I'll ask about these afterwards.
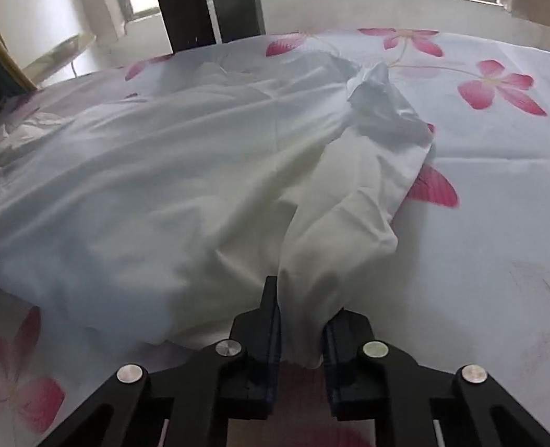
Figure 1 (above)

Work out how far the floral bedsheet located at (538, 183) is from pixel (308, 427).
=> approx. 19.1 cm
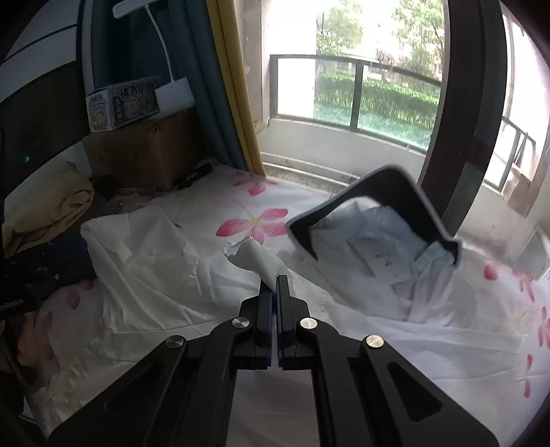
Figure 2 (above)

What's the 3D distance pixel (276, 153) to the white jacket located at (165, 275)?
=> approx. 184.9 cm
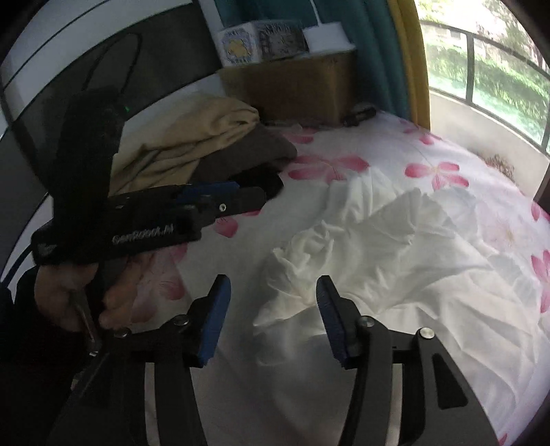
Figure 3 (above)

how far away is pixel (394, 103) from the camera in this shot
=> approx. 31.0 cm
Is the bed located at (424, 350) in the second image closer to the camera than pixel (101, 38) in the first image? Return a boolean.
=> true
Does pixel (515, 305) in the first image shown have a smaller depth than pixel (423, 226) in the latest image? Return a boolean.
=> true
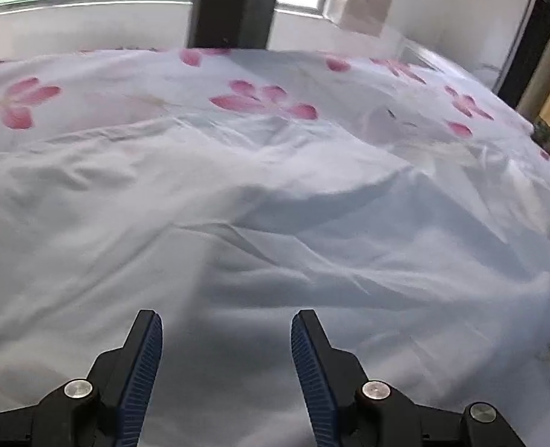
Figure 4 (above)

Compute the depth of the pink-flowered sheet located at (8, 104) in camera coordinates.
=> approx. 25.5 cm
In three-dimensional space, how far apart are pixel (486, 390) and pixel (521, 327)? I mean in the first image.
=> approx. 8.1 cm
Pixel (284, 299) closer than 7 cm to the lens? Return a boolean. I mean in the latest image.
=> false
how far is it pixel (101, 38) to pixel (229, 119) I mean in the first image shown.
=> approx. 212.6 cm
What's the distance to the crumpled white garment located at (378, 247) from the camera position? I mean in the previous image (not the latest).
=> approx. 16.9 cm
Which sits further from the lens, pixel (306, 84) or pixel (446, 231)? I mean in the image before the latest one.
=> pixel (306, 84)
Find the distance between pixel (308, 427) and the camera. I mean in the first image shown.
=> approx. 10.7 cm
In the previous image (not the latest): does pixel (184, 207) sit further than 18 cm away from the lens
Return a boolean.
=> false
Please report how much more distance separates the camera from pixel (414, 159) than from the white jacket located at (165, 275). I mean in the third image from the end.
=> approx. 108.4 cm
